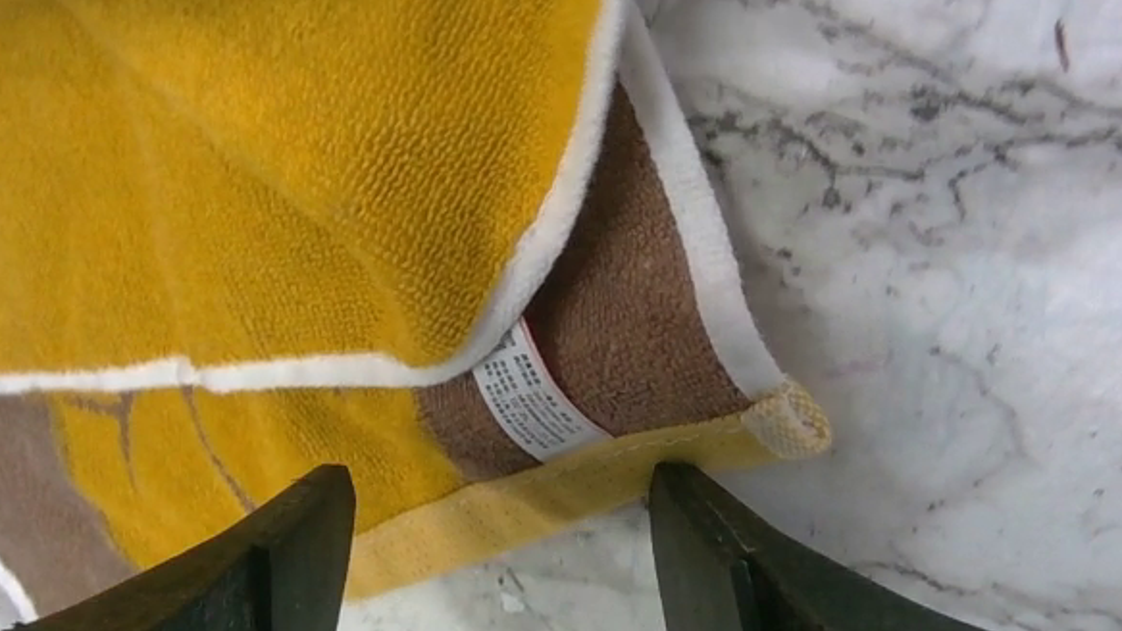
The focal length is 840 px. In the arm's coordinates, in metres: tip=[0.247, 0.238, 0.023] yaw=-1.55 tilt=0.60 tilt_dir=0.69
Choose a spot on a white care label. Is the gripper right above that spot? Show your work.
White care label: at (545, 426)
Going straight down, the gripper lands at: (515, 469)
Offset right in the image ≈ 0.007 m
Offset up in the image ≈ 0.012 m
Image right, in the arm's axes = (cos(yaw), sin(yaw)) = (cos(-1.55), sin(-1.55)) = (0.021, -1.000)
Image up, in the arm's axes = (-sin(yaw), cos(yaw)) = (1.000, 0.021)
Move = offset right * image right + offset up * image up = 0.007 * (0.021, -1.000) + 0.012 * (1.000, 0.021) = (0.012, -0.007) m
Target = tip + move = (0.247, 0.238) + (0.012, -0.007) = (0.259, 0.231) m
Distance to move = sqrt(0.012^2 + (-0.007)^2) = 0.014 m
Lined up (within 0.02 m)? 0.014 < 0.02, so yes
